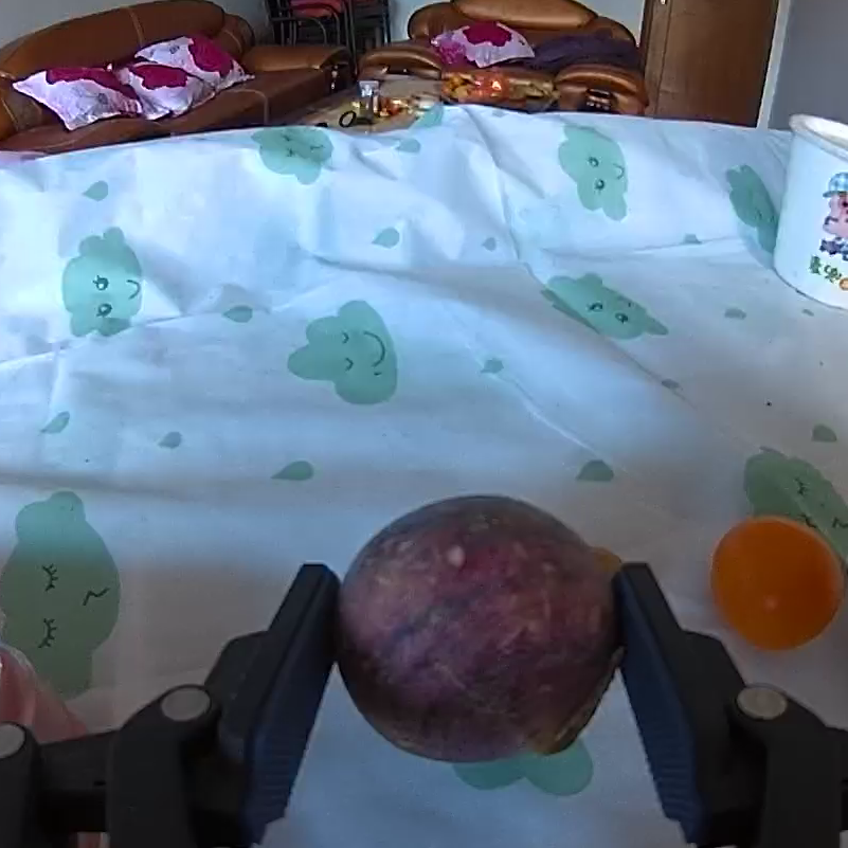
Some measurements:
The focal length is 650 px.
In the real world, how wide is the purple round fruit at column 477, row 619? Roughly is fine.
The width across the purple round fruit at column 477, row 619 works out to 5 centimeters.
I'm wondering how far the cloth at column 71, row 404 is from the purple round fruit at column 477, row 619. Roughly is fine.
As the crow flies, the purple round fruit at column 477, row 619 to the cloth at column 71, row 404 is 21 centimeters.
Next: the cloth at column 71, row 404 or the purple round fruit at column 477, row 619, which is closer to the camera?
Measured from the camera, the closer of the cloth at column 71, row 404 and the purple round fruit at column 477, row 619 is the purple round fruit.
